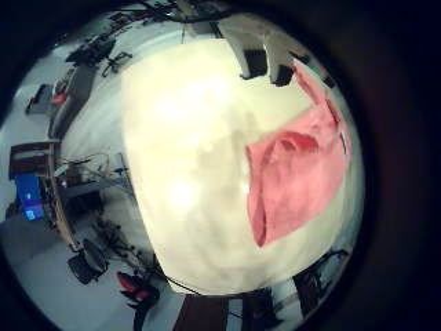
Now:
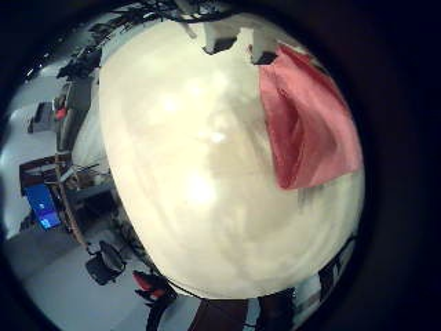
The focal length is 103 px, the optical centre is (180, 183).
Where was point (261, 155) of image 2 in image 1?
[254, 200]
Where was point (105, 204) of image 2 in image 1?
[92, 202]
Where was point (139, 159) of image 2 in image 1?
[170, 187]
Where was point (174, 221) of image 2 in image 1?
[190, 234]
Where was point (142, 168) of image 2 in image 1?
[171, 195]
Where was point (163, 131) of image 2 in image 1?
[195, 173]
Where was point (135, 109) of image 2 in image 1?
[171, 144]
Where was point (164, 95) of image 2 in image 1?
[200, 144]
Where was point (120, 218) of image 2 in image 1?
[105, 218]
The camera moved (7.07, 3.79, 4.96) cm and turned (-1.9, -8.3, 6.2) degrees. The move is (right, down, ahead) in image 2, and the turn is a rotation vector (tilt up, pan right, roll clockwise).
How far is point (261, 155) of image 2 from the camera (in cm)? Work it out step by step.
Same point in image 1: (254, 200)
Lens distortion: too large to triangulate
Depth ≈ 8.5 cm
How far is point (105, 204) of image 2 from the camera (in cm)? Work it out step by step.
Same point in image 1: (92, 202)
Lens distortion: too large to triangulate
Depth ≈ 146.5 cm
